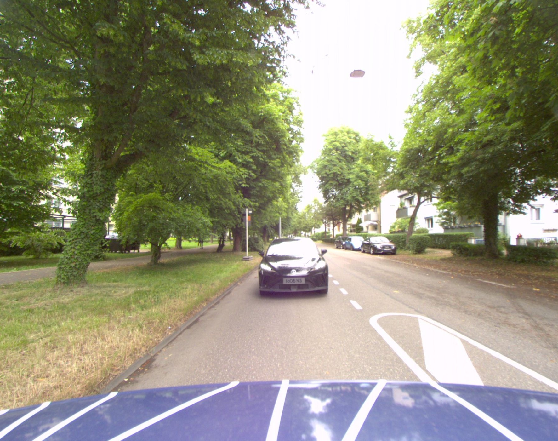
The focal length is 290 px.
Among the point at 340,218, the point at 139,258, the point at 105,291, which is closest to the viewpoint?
the point at 105,291

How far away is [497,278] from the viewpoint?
32.4 ft

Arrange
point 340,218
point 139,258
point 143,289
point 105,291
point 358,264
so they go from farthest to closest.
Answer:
point 340,218 → point 139,258 → point 358,264 → point 143,289 → point 105,291

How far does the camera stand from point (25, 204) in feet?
42.1

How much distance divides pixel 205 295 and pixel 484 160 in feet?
34.2

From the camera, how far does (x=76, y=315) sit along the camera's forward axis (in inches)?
206

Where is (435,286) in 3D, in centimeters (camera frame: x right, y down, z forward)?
(488, 205, 864)

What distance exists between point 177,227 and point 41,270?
21.2 ft

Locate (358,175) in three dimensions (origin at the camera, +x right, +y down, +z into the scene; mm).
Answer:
(9830, -5383, 35303)

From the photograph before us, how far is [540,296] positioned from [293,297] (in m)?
6.24

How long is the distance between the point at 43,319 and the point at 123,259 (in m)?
14.0

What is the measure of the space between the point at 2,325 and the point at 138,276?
19.2 ft

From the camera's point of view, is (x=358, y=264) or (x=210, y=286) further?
(x=358, y=264)

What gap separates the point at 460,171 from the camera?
33.9 ft

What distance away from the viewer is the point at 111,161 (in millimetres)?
5763

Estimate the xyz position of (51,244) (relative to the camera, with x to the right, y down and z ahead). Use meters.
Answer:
(-13.21, 1.45, 17.02)

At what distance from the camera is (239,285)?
10.0 meters

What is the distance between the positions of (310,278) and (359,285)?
2.87 meters

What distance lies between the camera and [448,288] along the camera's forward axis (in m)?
8.24

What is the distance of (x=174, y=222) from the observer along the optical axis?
401 inches

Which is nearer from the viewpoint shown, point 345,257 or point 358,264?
point 358,264

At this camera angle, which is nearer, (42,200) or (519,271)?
(519,271)

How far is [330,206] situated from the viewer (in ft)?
154
